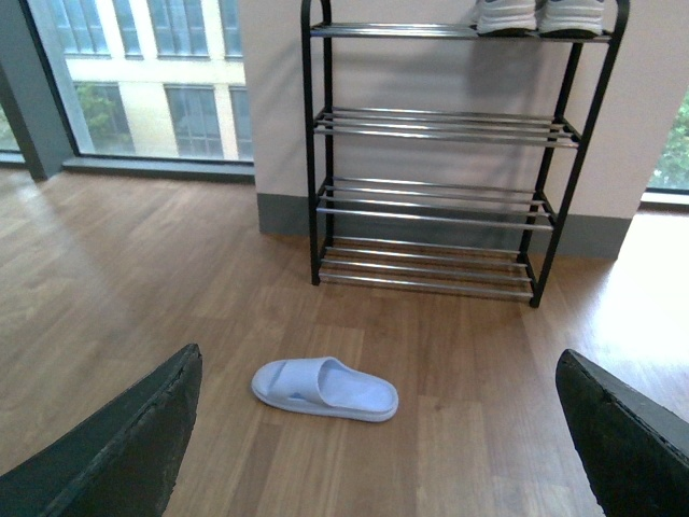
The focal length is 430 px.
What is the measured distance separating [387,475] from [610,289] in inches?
28.00

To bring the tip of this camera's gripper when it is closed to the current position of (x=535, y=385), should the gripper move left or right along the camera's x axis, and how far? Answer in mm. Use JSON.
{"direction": "right", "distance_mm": 327}

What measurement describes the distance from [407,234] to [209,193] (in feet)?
2.350

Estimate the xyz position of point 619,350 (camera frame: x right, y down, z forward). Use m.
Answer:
(0.526, 0.166, 0.813)

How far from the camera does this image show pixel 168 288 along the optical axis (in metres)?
0.987

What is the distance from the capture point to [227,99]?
1516 millimetres

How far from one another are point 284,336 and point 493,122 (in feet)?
2.012

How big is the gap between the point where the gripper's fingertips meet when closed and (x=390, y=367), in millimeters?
705

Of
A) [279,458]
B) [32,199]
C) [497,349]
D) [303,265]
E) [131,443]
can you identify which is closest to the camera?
[131,443]

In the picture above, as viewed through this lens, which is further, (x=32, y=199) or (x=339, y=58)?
(x=32, y=199)

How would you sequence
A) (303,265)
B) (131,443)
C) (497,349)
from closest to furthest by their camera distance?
(131,443)
(497,349)
(303,265)

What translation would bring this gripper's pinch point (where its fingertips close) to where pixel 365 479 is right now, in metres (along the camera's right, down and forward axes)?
(0.022, 0.286, 0.510)

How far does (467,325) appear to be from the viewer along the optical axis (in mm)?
879

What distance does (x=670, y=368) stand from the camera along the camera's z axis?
0.775 metres

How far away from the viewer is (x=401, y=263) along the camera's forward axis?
108.1 cm

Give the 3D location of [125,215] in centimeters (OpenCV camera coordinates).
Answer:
(-66.9, -14.6, 130.2)

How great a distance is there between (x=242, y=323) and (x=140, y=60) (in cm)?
116.5

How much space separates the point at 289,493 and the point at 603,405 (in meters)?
0.603

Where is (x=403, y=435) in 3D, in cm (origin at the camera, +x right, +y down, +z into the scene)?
(9.1, 26.9, 66.9)

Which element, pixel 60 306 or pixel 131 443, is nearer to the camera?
pixel 131 443

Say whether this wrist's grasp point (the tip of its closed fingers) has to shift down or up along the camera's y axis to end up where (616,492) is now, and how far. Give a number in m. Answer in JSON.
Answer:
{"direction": "down", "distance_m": 0.020}

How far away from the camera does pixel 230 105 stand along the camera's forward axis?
4.996 ft

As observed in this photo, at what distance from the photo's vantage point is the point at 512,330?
0.867 metres

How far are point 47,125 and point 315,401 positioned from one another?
4.937 feet

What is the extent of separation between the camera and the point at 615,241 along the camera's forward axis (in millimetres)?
1048

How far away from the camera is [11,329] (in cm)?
88.0

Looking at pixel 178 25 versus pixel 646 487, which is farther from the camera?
pixel 178 25
